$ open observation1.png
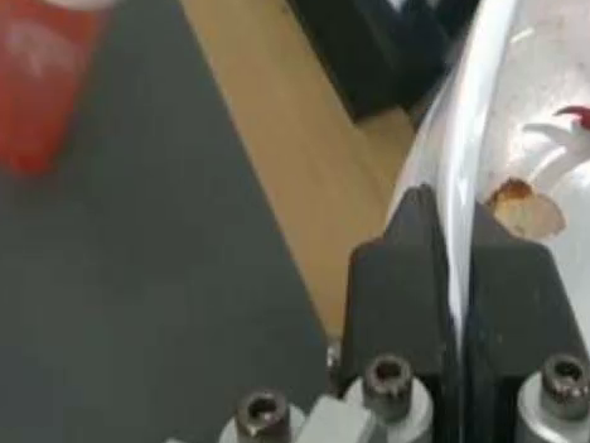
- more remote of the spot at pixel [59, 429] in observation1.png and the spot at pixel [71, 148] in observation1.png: the spot at pixel [71, 148] in observation1.png
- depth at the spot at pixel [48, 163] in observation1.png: 540 mm
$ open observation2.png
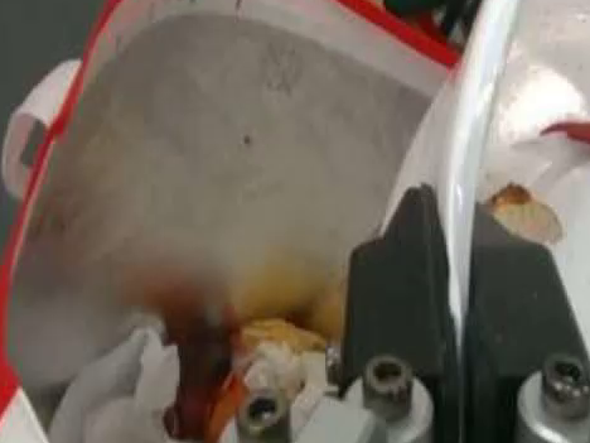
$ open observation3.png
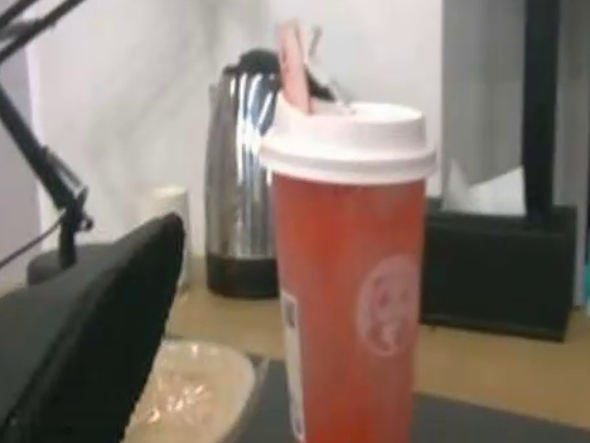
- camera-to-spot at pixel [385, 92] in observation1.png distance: 728 mm
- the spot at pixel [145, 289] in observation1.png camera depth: 544 mm
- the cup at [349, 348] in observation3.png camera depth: 294 mm
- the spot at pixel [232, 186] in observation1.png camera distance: 629 mm
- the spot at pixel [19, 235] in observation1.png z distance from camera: 514 mm
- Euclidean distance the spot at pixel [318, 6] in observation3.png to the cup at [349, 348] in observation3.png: 631 mm
